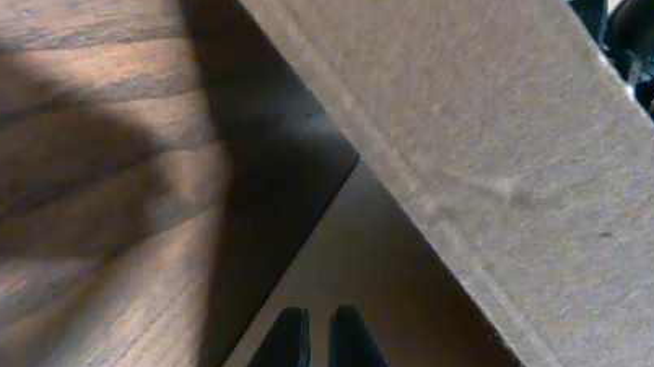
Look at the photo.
Could you check which is nearer to the camera, the point at [207, 359] or the point at [648, 23]? Tell me briefly.
Closer: the point at [207, 359]

Report the depth value at the point at [272, 215]. No need to be exact. Tell me briefly.
Roughly 0.17 metres.

What distance separates the point at [152, 138] from the camera? No need to be exact. Tell me briefly.
Roughly 0.10 metres.

For this photo, is the point at [384, 38] or the point at [638, 83] closer to the camera? Answer in a sentence.
Pretty sure it's the point at [384, 38].

Quick one: depth of the point at [453, 210]? No need to be exact. Tell me briefly.
Around 0.08 metres.

